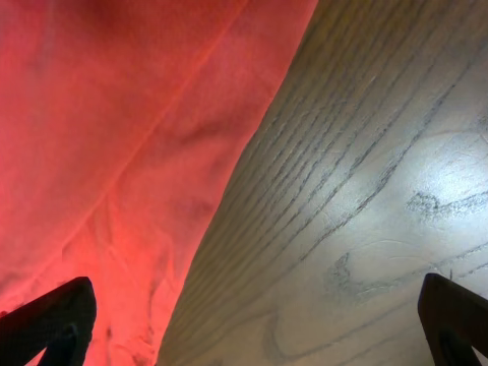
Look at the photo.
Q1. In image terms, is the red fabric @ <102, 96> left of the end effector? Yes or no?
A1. yes

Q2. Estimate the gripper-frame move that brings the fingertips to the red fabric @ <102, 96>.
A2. left 83 millimetres, up 39 millimetres, forward 109 millimetres

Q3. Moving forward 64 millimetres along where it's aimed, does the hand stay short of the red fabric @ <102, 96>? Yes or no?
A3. yes

